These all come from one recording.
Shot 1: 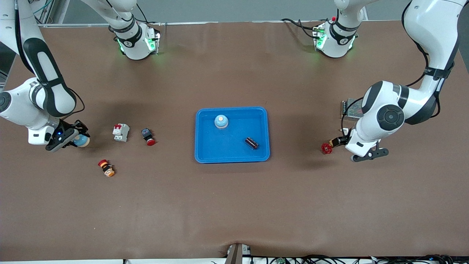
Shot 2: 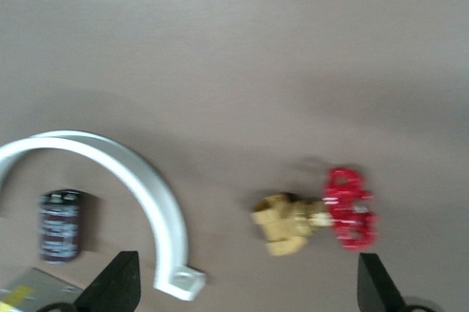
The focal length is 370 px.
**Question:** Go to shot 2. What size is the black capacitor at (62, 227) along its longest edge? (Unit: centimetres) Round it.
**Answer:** 5 cm.

